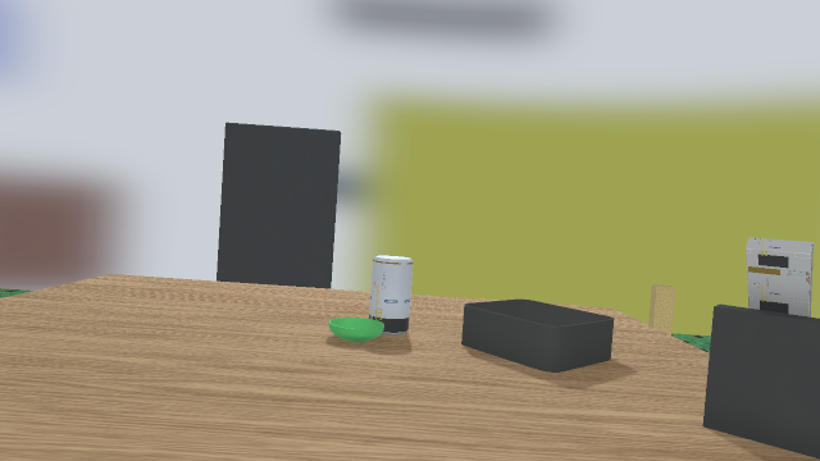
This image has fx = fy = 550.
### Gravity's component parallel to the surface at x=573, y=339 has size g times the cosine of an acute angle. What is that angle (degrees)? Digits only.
0

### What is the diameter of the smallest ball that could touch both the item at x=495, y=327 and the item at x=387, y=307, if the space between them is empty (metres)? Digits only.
0.093

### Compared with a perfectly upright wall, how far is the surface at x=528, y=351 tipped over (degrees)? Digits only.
0

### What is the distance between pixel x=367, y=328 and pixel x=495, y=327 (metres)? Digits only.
0.207

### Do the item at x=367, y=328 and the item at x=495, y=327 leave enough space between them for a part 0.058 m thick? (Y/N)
Y

